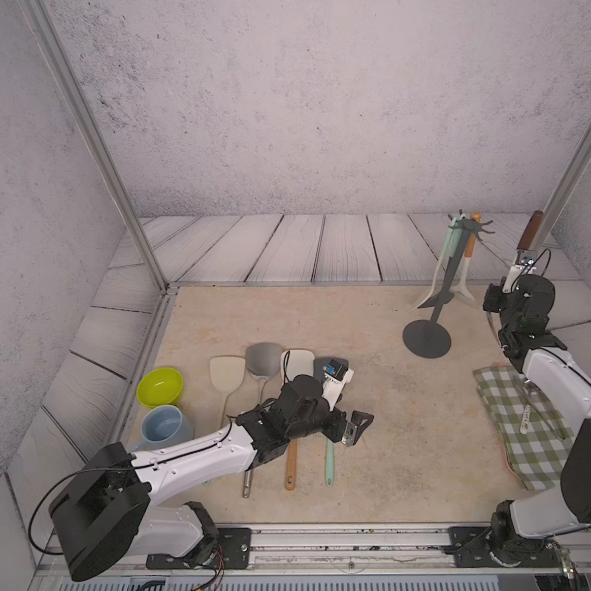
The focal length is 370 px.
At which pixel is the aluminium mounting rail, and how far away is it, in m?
(284, 558), 0.738 m
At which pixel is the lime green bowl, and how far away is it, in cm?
(160, 386), 97.8 cm
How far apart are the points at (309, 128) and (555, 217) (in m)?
0.73
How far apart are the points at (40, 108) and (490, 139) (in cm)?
99.4
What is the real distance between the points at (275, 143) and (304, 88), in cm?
14.2
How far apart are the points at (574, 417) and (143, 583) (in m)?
0.81
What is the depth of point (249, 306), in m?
1.19
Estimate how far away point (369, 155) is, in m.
0.95
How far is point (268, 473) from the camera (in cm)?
84.7
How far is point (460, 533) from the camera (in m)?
0.76
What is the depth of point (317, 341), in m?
1.09
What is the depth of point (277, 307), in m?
1.18
